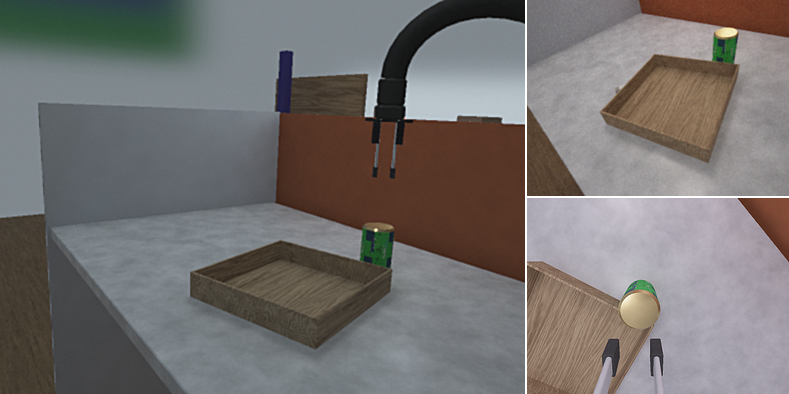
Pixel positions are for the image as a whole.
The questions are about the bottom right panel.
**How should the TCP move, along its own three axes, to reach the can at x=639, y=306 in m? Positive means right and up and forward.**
0.001, 0.000, 0.104

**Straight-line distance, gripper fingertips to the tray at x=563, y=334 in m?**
0.308

